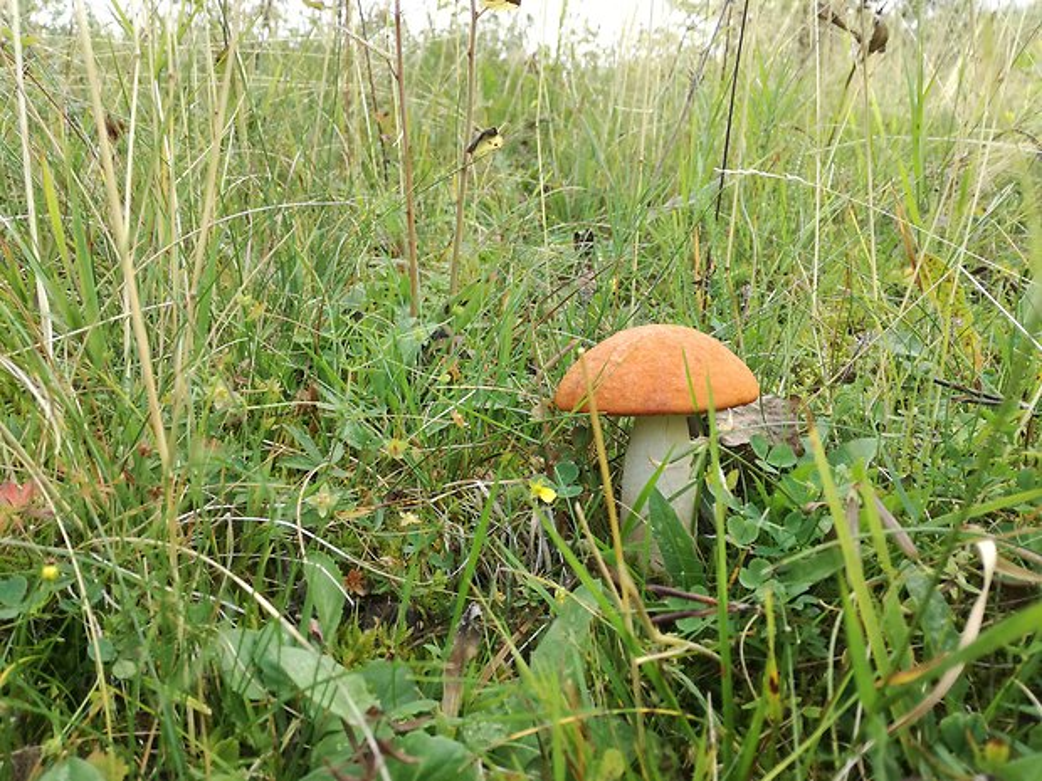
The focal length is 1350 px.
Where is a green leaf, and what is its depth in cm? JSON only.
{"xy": [326, 684], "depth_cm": 49.4}
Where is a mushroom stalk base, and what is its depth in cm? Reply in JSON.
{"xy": [669, 481], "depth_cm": 66.2}
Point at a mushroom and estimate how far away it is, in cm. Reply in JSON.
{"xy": [657, 402], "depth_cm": 60.0}
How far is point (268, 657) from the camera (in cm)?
50.7
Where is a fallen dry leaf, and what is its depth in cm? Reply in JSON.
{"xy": [762, 422], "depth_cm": 66.0}
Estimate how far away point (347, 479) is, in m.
0.638
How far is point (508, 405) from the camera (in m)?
0.689
